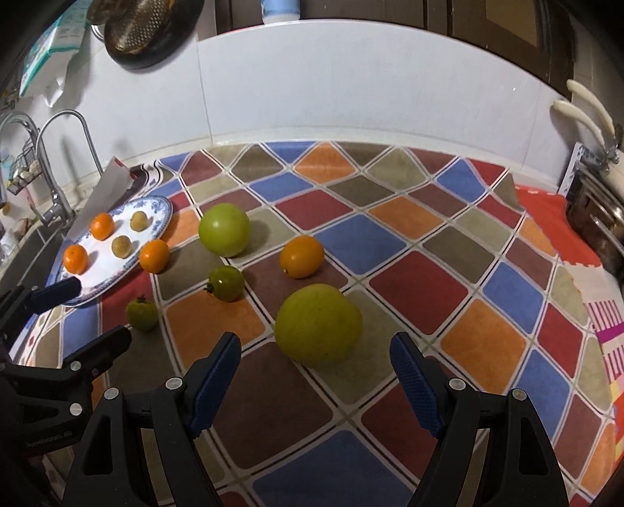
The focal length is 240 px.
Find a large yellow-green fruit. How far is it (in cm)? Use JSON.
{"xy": [317, 323], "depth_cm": 12.3}
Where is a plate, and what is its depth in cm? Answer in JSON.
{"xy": [113, 273], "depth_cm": 20.0}
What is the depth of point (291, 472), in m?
0.100
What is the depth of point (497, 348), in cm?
14.3
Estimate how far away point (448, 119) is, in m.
0.290
